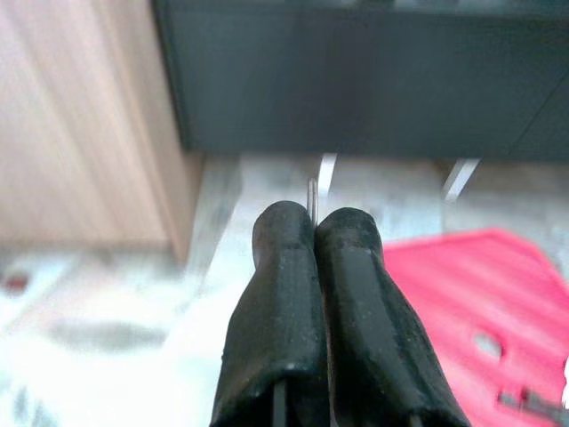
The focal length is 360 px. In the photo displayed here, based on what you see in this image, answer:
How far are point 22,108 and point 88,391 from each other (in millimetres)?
535

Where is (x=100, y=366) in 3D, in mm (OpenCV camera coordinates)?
(-389, 316, 725)

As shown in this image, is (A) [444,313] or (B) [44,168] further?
(B) [44,168]

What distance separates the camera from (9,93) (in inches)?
19.98

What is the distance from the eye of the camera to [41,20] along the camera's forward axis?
1.436 ft

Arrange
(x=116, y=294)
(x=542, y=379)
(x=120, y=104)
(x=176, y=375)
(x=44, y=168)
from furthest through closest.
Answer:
(x=116, y=294) → (x=176, y=375) → (x=44, y=168) → (x=120, y=104) → (x=542, y=379)

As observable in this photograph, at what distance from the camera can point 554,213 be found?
3.579 feet

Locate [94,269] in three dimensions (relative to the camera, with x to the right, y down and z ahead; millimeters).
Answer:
(-474, 141, 863)

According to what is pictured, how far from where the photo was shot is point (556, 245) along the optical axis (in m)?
1.003

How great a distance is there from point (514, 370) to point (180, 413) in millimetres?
594

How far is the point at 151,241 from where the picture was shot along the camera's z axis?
0.793 meters

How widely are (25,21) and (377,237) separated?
550mm

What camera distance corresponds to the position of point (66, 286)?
0.833 metres

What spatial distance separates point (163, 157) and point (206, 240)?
30.2cm

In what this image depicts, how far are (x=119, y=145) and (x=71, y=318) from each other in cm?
44.9

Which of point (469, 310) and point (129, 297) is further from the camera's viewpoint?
point (129, 297)

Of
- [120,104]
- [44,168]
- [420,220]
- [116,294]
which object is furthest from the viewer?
[420,220]

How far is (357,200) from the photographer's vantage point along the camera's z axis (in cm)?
106.7

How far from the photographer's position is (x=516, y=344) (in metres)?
0.357

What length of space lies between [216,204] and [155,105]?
1.342ft

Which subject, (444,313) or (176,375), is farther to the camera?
(176,375)

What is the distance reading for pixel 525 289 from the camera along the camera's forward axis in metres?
0.401

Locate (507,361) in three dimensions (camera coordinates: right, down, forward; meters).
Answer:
(0.212, 0.145, 0.344)
